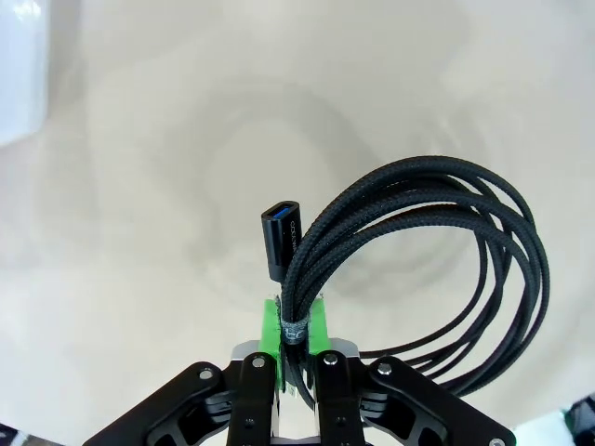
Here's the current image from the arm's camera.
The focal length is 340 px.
Query: Hey, which is nearer the camera, pixel column 38, row 219 or pixel column 74, row 411? Use a full sentence.
Result: Checking pixel column 38, row 219 against pixel column 74, row 411, the one with less depth is pixel column 38, row 219.
Query: How far does pixel column 127, row 241 lie from the point of view of this shot? Use a full sentence.
Result: In this image, the depth of pixel column 127, row 241 is roughly 220 millimeters.
Query: Depth order question: does the coil located at column 437, row 261 come after pixel column 337, row 373 going away from the camera? True or false?
Result: True
Query: Where along the depth axis is pixel column 76, row 192, counting from the camera? Use a full sentence.
Result: The distance between the lens and pixel column 76, row 192 is 208 millimeters.
Query: Say the depth of pixel column 247, row 68. Use a full sentence.
Result: From the look of it, pixel column 247, row 68 is 185 millimeters from the camera.
Query: Depth estimate for pixel column 295, row 146, please. Use a full sentence.
Result: In camera coordinates, pixel column 295, row 146 has a depth of 201 millimeters.
